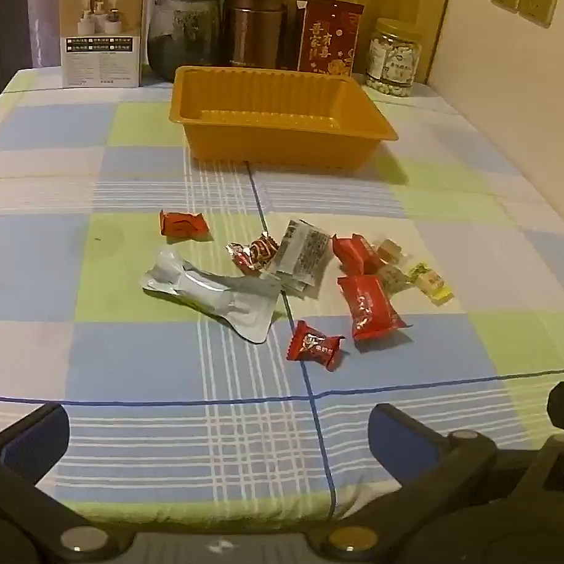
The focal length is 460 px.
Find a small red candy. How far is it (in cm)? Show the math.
Location: (175, 223)
Endpoints: (160, 224), (208, 227)
Size in pixels = √((208 - 160)² + (227 - 224)²) = 48 px
True size ≈ 4.7 cm
Distance from the camera = focal length · true size / size in pixels = 460 · 4.7 / 48 = 45.0 cm
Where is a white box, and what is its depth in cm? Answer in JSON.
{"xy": [103, 10], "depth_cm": 60.3}
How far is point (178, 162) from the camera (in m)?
0.543
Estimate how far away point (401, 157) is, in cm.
60.3
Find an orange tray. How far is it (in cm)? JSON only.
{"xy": [223, 132], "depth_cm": 50.3}
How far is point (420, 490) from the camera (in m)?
0.070
